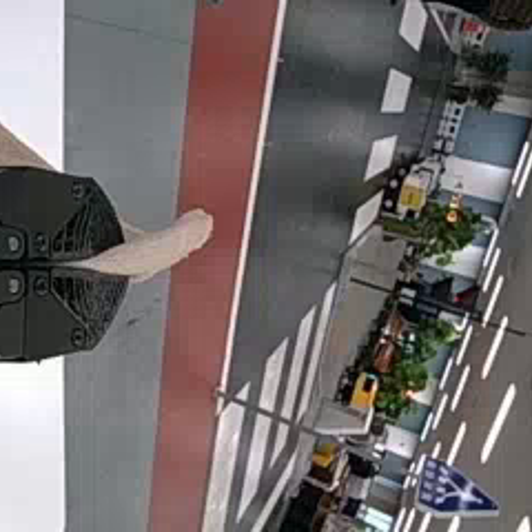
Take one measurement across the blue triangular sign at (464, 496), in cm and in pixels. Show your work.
Real size ≈ 48.2 cm
Edge pixels: (420, 482), (498, 508)
Apparent size = √((498 − 420)² + (508 − 482)²) = 82 px
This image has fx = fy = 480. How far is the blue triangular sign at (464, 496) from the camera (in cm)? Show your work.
Depth = focal length × real size ÷ apparent size = 480 × 48.2 ÷ 82 = 282.1 cm
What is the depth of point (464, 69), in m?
13.353
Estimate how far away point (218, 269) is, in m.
3.051
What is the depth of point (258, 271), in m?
3.766
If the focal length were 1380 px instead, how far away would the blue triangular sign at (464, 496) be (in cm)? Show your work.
Depth = focal length × real size ÷ apparent size = 1380 × 48.2 ÷ 82 = 811.2 cm
